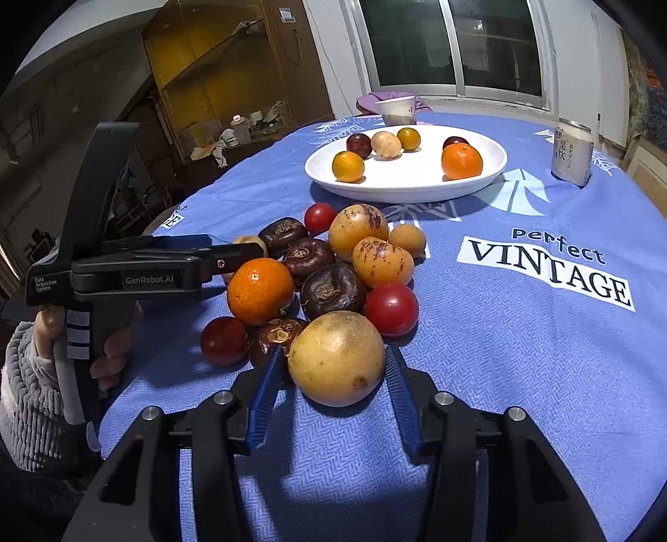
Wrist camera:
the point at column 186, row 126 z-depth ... 1496 mm
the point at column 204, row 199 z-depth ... 400 mm
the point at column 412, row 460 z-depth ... 89 mm
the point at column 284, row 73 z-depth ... 963 mm
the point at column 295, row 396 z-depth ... 129 mm
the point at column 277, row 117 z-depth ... 1396 mm
